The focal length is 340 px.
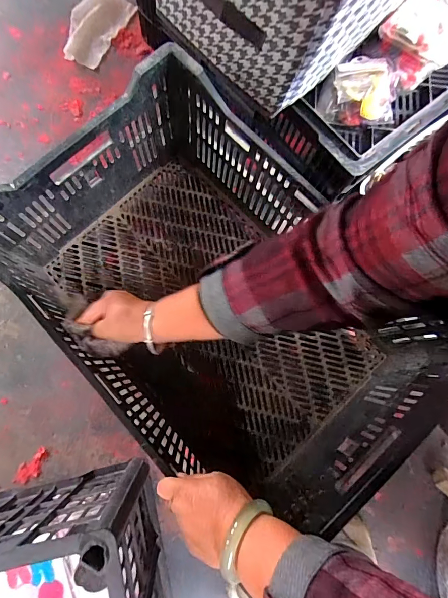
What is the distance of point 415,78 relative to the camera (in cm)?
52.6

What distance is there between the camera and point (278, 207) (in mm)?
558

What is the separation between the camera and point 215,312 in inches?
13.93

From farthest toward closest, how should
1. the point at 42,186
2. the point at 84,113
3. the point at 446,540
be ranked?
the point at 84,113 → the point at 446,540 → the point at 42,186

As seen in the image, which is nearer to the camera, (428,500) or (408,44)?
(408,44)

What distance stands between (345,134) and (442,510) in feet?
2.116

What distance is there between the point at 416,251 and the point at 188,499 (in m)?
0.311

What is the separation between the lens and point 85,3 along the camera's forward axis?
2.458 ft

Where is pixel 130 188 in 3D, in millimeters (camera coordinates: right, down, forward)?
(-190, -220, 654)

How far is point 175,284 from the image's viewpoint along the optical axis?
0.629 m

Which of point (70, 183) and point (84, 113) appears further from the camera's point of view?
point (84, 113)

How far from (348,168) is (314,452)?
0.467 metres

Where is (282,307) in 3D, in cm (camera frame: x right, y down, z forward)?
(5.4, 0.8, 33.0)

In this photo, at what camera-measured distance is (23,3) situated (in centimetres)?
78.0

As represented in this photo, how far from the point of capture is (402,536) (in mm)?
601

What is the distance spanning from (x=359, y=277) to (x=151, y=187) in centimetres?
51.3

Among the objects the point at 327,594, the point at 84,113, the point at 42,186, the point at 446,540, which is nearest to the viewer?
the point at 327,594

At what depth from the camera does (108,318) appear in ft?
1.333

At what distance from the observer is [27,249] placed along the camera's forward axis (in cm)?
54.8

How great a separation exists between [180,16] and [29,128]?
0.398 meters

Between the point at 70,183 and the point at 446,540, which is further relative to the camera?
the point at 446,540

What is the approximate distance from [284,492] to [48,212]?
0.569 meters

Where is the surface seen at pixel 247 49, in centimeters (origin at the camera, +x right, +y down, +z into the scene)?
(3.0, -34.9, 47.3)
